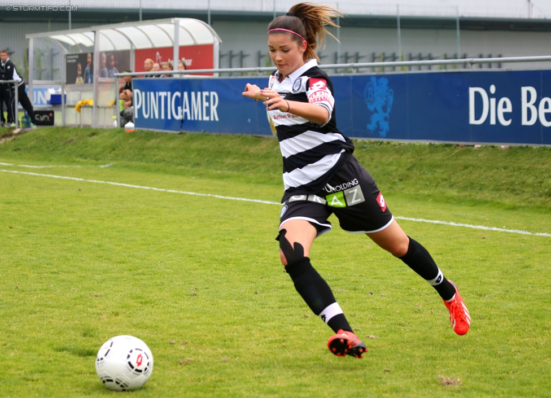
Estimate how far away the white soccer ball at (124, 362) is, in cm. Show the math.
Edges: (95, 362), (153, 362)
Physical size: about 29.0 cm
Size in the image = 153 - 95 = 58 px
Focal length: about 710 px
Depth = focal length * physical size / size in the image = 710 * 29.0 / 58 = 355.0 cm
